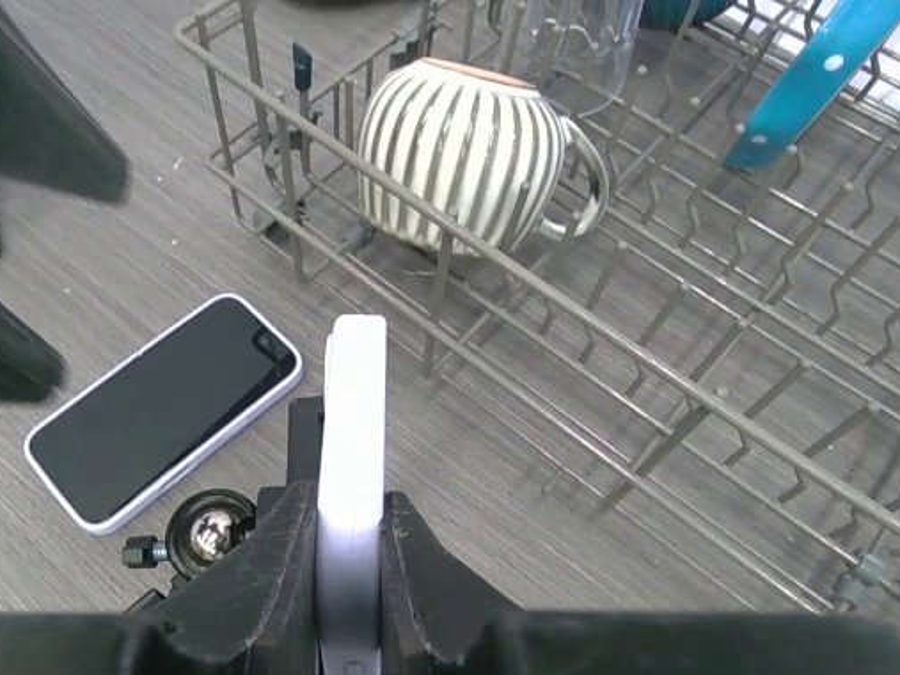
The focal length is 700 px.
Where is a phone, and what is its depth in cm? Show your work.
Position in the image: (141, 427)
Edge pixels: (53, 495), (273, 327)
Apparent span = √((273 − 53)² + (495 − 327)²) = 277 px
Physical span ≈ 15.0 cm
Depth = focal length × physical span / apparent span = 700 × 15.0 / 277 = 37.9 cm
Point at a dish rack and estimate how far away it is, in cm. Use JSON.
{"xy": [709, 359], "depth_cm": 40.1}
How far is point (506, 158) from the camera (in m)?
0.305
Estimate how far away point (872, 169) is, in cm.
46.4
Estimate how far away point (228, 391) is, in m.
0.385
